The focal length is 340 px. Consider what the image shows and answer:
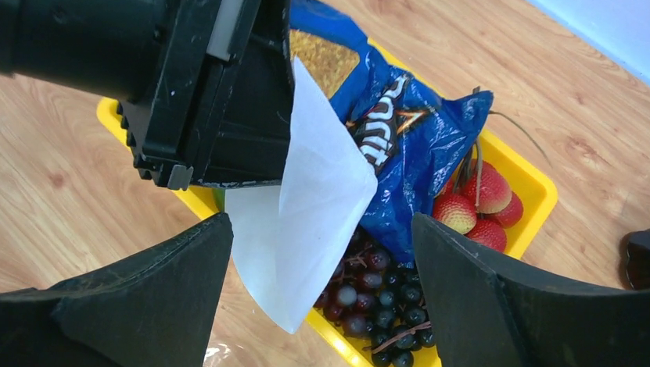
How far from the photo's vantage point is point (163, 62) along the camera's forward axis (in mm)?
99

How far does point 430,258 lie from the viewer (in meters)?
0.126

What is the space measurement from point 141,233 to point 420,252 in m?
0.289

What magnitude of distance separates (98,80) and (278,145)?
0.075 metres

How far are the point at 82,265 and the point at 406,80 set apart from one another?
345 mm

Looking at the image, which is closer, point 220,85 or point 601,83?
point 220,85

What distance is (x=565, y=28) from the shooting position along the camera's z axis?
462 mm

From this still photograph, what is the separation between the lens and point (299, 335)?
31.2 cm

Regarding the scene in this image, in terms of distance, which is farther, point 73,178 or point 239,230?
point 73,178

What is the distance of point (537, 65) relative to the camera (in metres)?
0.437

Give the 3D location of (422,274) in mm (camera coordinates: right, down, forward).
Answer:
(40, 37, 136)

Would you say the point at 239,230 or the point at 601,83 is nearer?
the point at 239,230

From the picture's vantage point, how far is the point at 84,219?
1.068 ft

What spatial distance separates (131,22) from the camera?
0.096 metres

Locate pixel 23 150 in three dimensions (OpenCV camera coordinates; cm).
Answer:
(-31.0, -3.4, 34.1)

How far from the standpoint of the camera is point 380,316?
0.286 meters
